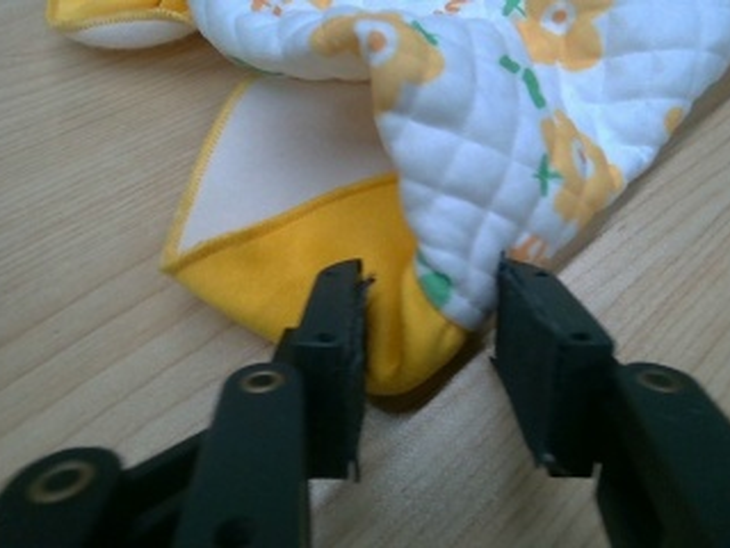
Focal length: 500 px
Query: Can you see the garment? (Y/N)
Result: Y.
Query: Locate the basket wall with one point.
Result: The camera can't see the basket wall from here.
